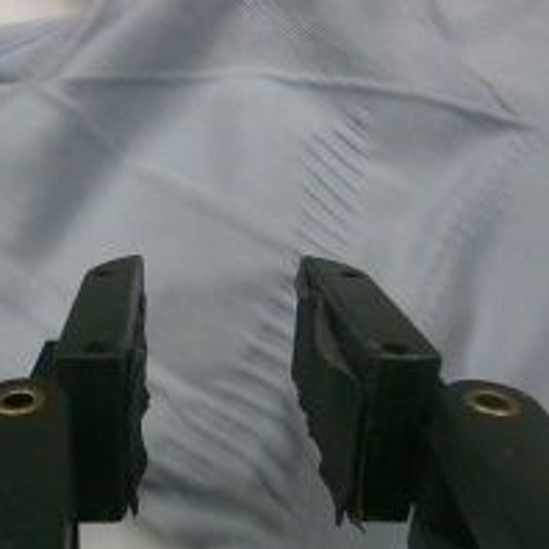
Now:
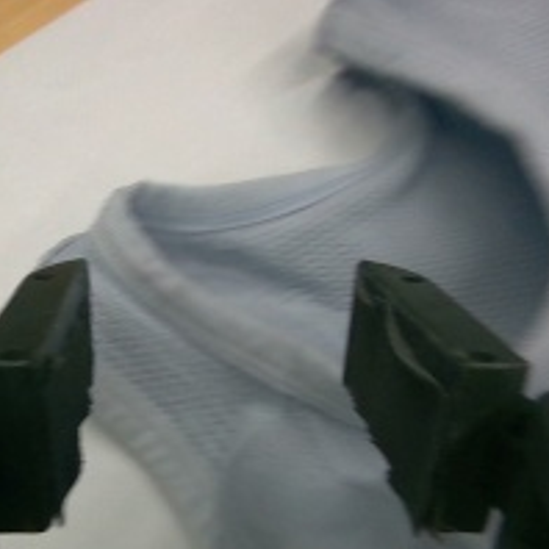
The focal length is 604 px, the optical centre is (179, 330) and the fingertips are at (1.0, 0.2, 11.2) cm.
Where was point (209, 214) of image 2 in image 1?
out of view
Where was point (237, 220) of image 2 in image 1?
out of view
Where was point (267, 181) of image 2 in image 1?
[1, 28]
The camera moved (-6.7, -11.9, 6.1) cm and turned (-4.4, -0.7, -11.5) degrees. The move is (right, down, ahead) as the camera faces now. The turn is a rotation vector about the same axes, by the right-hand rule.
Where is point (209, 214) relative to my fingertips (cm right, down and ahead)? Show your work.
Match in image 1: out of view, so can't triangulate
Depth by eye ≈ 18.4 cm
Right of the camera = (x - centre x) * depth / focal length = (209 - 179) * 18.4 / 604 = 0.9 cm
Down from the camera = (y - centre y) * depth / focal length = (214 - 330) * 18.4 / 604 = -3.5 cm
Offset = (right, down, depth) - fingertips = (0.9, -3.5, 18.4) - (1.0, 0.2, 11.2) = (-0.1, -3.7, 7.2) cm
Would closing now pinch that exact spot? no
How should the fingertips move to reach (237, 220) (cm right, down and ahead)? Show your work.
Match in image 1: out of view, so can't triangulate
Depth by eye ≈ 18.6 cm
Right of the camera = (x - centre x) * depth / focal length = (237 - 179) * 18.6 / 604 = 1.8 cm
Down from the camera = (y - centre y) * depth / focal length = (220 - 330) * 18.6 / 604 = -3.4 cm
Offset = (right, down, depth) - fingertips = (1.8, -3.4, 18.6) - (1.0, 0.2, 11.2) = (0.8, -3.6, 7.4) cm
Would closing now pinch that exact spot? no
